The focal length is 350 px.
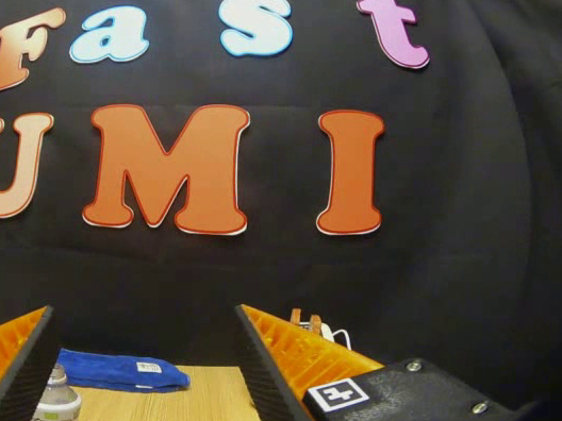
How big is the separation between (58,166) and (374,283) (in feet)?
2.578

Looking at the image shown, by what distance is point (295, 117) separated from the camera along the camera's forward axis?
0.740 m

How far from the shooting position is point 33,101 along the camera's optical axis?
0.678 m

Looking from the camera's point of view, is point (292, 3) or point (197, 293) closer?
point (197, 293)

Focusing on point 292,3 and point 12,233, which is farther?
point 292,3

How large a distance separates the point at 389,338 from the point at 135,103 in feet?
2.871

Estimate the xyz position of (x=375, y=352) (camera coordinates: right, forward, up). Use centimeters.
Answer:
(25.6, 72.6, -37.4)

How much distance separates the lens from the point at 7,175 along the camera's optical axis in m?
0.632

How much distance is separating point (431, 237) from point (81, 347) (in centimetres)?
85.2

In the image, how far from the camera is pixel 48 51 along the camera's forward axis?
2.371ft

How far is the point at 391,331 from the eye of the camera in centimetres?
73.2

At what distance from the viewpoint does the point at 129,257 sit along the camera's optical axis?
2.180 feet

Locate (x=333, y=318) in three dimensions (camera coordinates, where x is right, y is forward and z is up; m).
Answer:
(0.134, 0.720, -0.265)

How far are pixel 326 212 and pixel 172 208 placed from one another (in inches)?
12.69

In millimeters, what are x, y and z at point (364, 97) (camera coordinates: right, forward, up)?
(220, 772, 289)

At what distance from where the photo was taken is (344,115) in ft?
2.477

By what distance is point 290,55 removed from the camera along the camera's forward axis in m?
0.773

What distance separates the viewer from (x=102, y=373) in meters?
0.560

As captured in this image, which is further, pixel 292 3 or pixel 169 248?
pixel 292 3

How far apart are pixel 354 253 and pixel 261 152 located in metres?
0.319

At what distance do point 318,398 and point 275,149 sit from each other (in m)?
0.673
